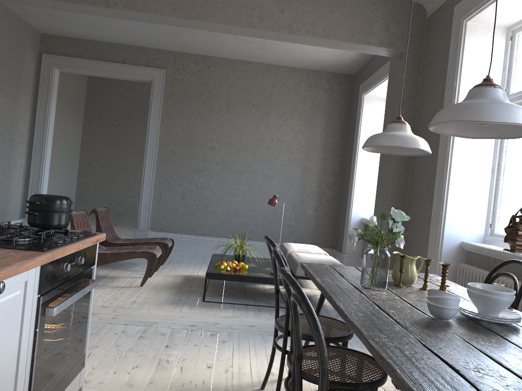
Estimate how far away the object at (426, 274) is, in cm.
236.9
